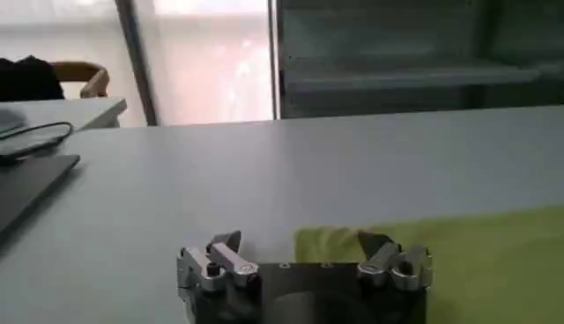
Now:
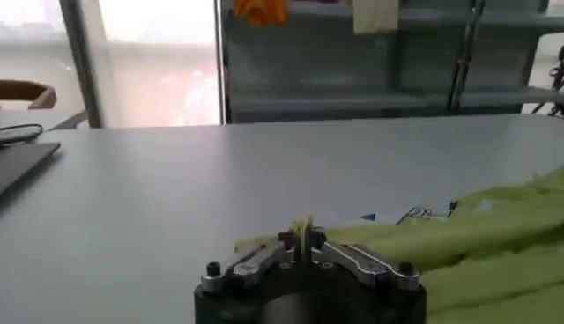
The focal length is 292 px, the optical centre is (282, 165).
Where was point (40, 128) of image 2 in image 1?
[69, 128]
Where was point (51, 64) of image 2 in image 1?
[105, 42]
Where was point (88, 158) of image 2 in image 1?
[109, 179]
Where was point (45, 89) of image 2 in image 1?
[97, 69]
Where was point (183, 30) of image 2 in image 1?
out of view
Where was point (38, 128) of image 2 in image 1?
[68, 127]
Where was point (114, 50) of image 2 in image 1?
[162, 24]
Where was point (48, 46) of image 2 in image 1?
[101, 23]
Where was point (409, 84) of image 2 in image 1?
[503, 50]
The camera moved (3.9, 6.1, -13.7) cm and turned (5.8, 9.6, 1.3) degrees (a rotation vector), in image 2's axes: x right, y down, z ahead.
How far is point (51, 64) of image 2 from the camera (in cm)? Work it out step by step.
Same point in image 1: (105, 42)
Lens distortion: small
Corrected for the turn = (105, 42) rotated by (-5.8, -9.6, -1.3) degrees = (36, 67)
Disparity in x = 36 − 51 = -15 px
Pixels from centre = 36 − 282 = -246 px
Depth = (focal length × move right − pixels from centre × move ahead) ÷ disparity = (292 × 3.9 − (-246) × (-13.7)) ÷ (-15) = (1138.8 − 3370.2) ÷ (-15) = -2231.4 ÷ (-15) = 148.8 cm
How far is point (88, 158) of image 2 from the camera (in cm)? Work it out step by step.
Same point in image 1: (109, 179)
Lens distortion: small
Corrected for the turn = (109, 179) rotated by (-5.8, -9.6, -1.3) degrees = (33, 218)
Disparity in y = 218 − 158 = 60 px
Pixels from centre = 218 − 165 = 53 px
Depth = (focal length × move down − pixels from centre × move ahead) ÷ disparity = (292 × 6.1 − 53 × (-13.7)) ÷ 60 = (1781.2 − (-726.1)) ÷ 60 = 2507.3 ÷ 60 = 41.8 cm
